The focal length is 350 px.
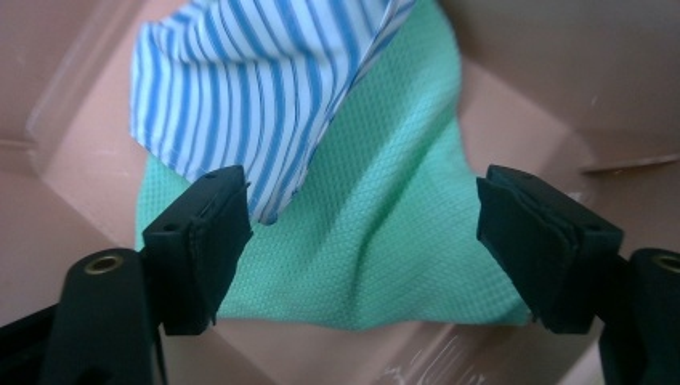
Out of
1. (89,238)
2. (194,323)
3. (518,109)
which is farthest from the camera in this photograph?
(89,238)

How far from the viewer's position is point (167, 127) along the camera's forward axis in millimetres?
148

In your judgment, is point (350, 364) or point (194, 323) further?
point (350, 364)

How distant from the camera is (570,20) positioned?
10.3 centimetres

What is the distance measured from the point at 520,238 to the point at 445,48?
0.250ft

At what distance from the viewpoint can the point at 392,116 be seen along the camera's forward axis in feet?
0.411

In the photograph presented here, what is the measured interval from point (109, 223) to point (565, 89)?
0.722 ft

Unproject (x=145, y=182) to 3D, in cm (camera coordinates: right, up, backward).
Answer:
(-8.7, 0.5, -15.4)

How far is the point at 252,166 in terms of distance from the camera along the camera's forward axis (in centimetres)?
12.9

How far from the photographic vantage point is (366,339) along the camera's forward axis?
16.3cm

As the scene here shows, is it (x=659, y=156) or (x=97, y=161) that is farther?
(x=97, y=161)

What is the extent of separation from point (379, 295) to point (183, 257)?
0.087 metres

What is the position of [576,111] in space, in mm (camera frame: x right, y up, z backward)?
(94, 32, -137)

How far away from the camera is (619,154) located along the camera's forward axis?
5.27 inches

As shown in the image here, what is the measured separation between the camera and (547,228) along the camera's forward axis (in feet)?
0.242

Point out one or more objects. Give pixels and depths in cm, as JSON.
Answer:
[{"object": "green cloth", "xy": [385, 233], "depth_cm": 13.8}, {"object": "striped cloth", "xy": [249, 89], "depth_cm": 12.9}]

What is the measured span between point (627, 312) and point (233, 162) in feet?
0.402

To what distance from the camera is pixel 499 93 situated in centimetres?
15.2
